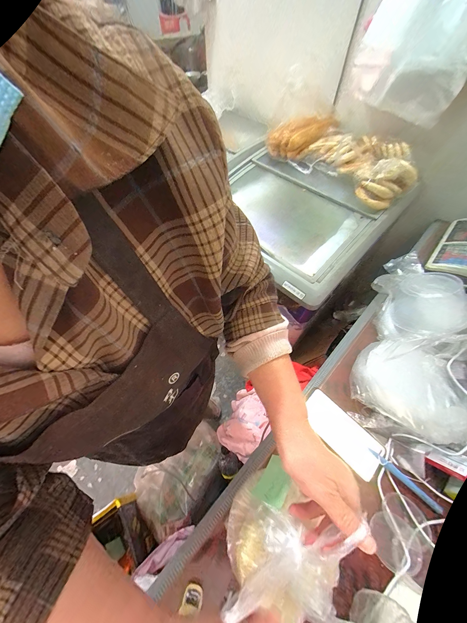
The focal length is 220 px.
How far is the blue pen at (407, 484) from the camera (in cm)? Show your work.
Edge pixels: (369, 448), (443, 514)
Real size across the view ≈ 17.3 cm
Size in the image = √((443 − 369)² + (514 − 448)²) = 99 px
Depth = focal length × real size / size in the image = 220 × 17.3 / 99 = 38.4 cm
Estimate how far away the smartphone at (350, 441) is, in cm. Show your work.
Edge pixels: (308, 398), (377, 468)
Real size across the view ≈ 19.0 cm
Size in the image = √((377 − 308)² + (468 − 398)²) = 98 px
Depth = focal length × real size / size in the image = 220 × 19.0 / 98 = 42.7 cm
